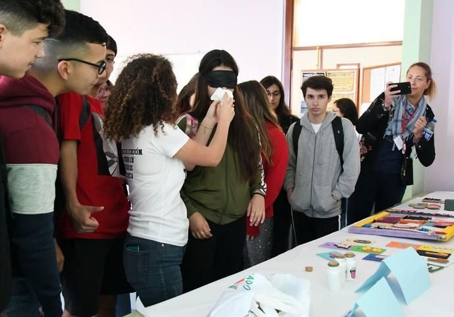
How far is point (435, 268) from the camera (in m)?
1.440
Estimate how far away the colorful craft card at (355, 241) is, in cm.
173.9
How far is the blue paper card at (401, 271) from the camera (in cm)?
120.9
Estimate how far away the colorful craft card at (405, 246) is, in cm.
167.5
